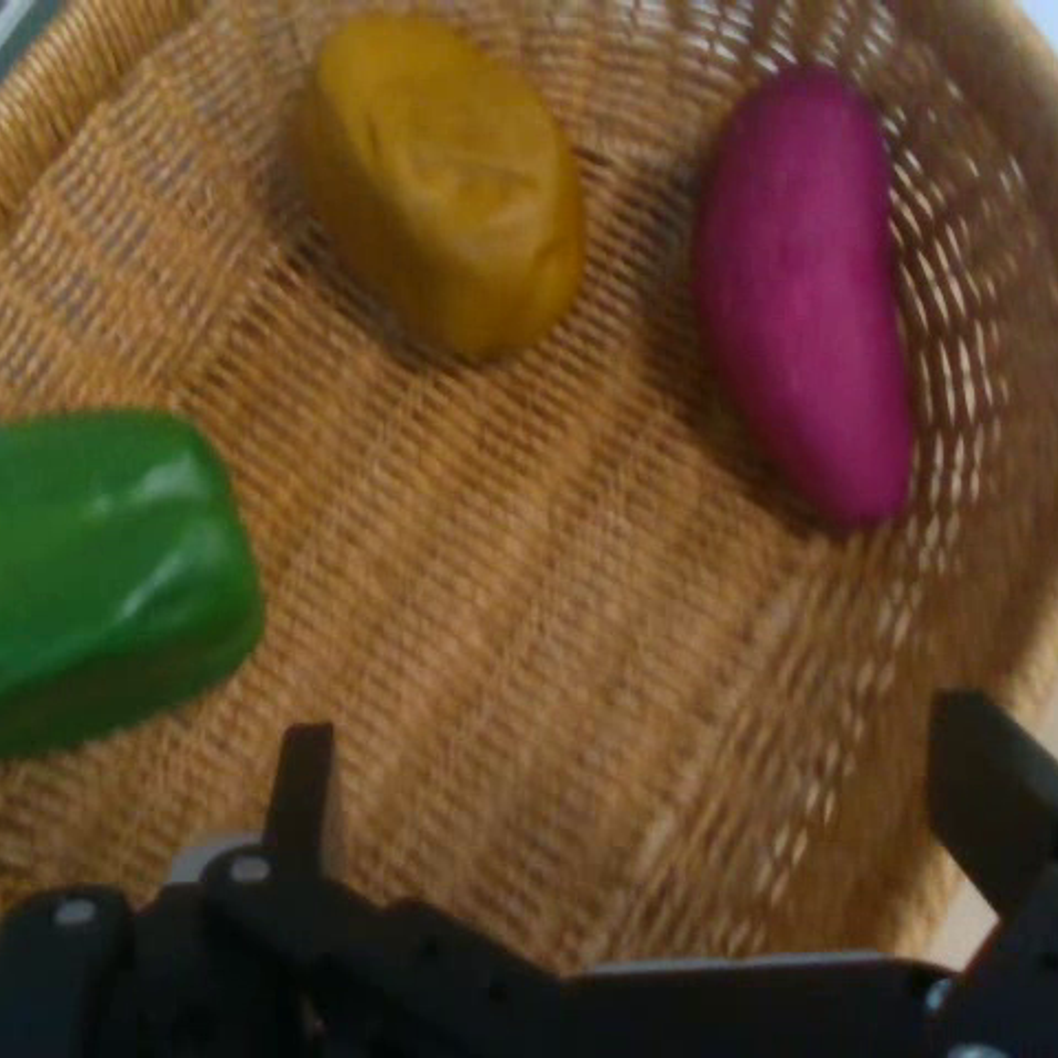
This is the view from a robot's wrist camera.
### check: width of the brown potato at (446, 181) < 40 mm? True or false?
false

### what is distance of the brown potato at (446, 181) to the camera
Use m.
Somewhere near 0.313 m.

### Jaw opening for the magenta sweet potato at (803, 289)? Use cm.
4.6 cm or so.

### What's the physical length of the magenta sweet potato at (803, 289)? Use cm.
around 11.1 cm

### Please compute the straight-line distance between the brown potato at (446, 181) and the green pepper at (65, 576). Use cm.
Roughly 12.7 cm.

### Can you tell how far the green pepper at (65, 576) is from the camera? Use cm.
Depth: 28.4 cm.

